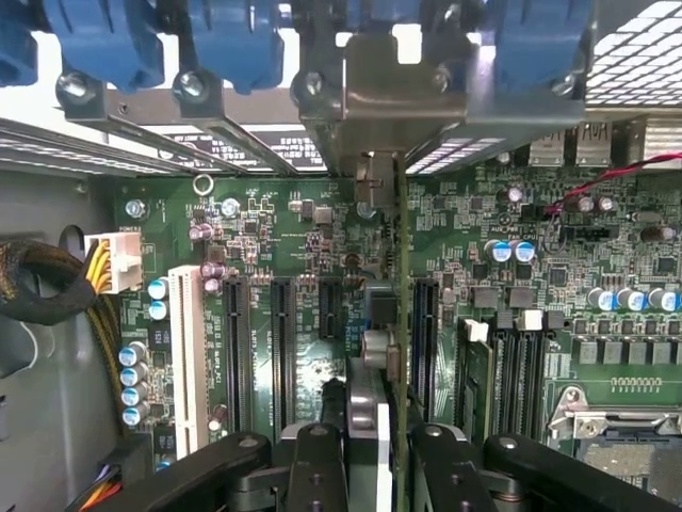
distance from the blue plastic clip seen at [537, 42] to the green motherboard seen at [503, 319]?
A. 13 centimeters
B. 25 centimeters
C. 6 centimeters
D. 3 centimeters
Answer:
A. 13 centimeters
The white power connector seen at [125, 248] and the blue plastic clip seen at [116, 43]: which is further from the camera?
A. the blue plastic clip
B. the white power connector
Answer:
B. the white power connector
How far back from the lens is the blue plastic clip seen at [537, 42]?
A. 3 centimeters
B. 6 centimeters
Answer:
B. 6 centimeters
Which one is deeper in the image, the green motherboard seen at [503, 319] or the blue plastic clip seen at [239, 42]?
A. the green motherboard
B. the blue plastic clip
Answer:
A. the green motherboard
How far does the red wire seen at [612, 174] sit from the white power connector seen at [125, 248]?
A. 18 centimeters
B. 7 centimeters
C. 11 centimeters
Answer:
A. 18 centimeters
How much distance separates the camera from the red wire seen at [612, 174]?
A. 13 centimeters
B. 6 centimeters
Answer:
A. 13 centimeters
